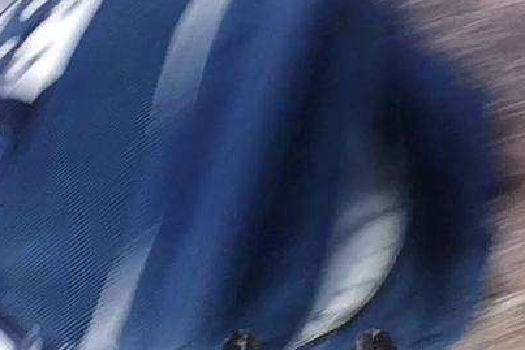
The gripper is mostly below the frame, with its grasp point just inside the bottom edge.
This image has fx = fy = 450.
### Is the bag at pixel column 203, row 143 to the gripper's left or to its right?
left

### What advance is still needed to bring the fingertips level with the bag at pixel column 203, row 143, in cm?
9.2

